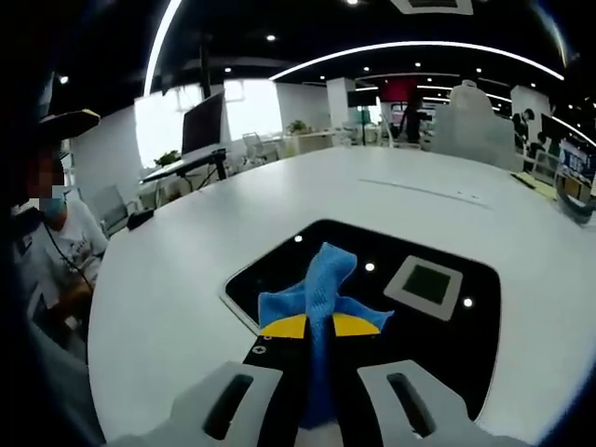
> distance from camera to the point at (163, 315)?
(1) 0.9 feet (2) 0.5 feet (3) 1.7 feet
(2)
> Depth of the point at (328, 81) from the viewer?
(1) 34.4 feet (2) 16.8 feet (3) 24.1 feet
(2)
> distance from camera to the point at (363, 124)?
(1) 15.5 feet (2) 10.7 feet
(2)
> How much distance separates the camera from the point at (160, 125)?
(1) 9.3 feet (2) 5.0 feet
(1)
